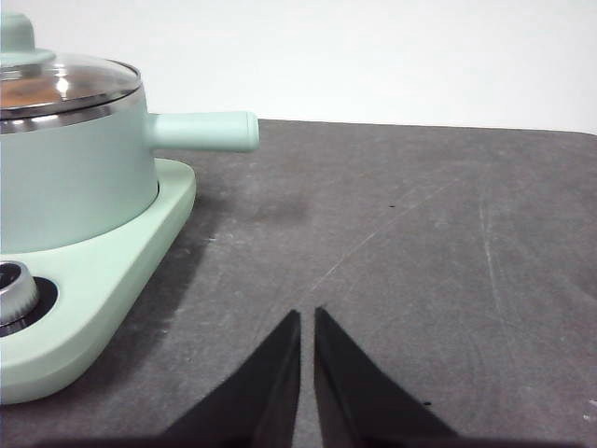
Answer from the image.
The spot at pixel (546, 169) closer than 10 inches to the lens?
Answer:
Nope.
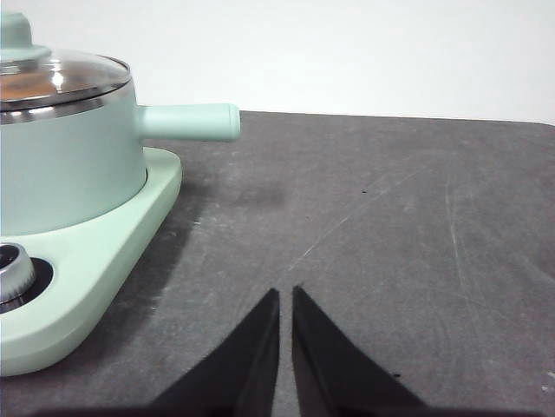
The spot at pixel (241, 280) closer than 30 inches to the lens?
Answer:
Yep.
